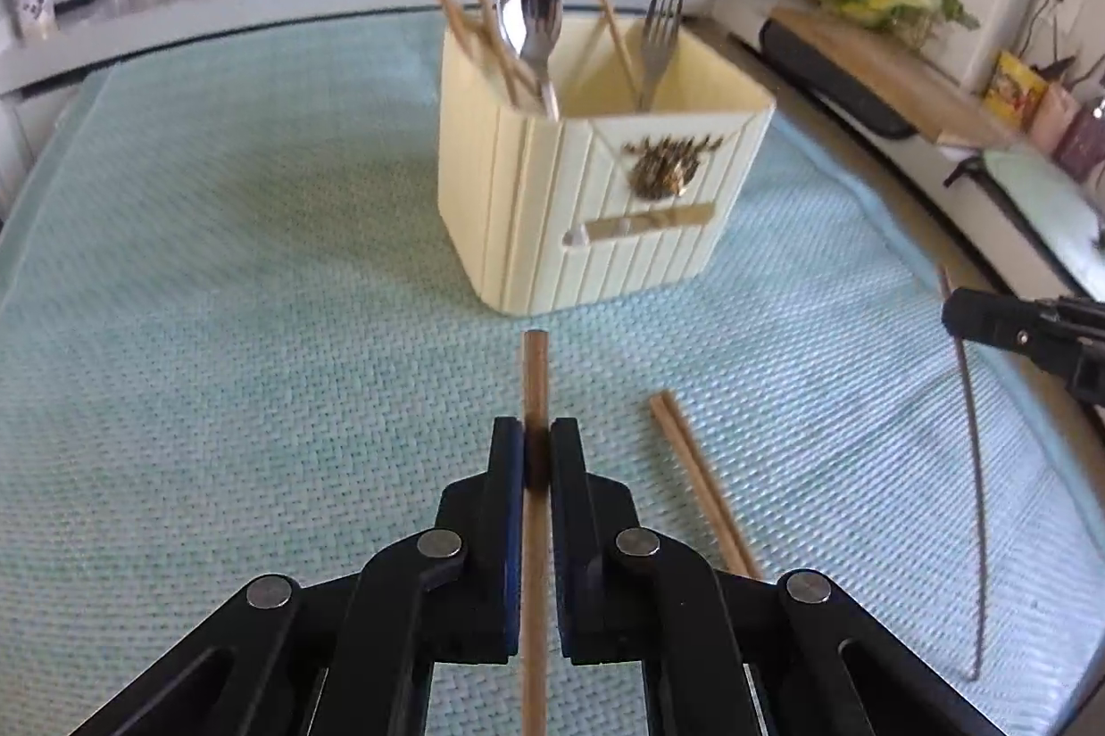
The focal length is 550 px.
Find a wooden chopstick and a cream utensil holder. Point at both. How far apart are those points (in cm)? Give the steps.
Wooden chopstick: pixel (670, 418), depth ≈ 26.5 cm
Cream utensil holder: pixel (606, 201), depth ≈ 25.9 cm
Difference across the image ≈ 11.2 cm
Depth difference = 26.5 - 25.9 = 0.6 cm
Distance = √(difference across the image² + depth difference²) = √(11.2² + 0.6²) = 11.2 cm
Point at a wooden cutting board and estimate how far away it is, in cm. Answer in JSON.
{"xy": [914, 88], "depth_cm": 50.9}
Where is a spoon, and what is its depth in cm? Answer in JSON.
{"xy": [527, 7], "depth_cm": 28.3}
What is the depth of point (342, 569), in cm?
20.2
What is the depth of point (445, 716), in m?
0.165
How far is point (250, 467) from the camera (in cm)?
22.5
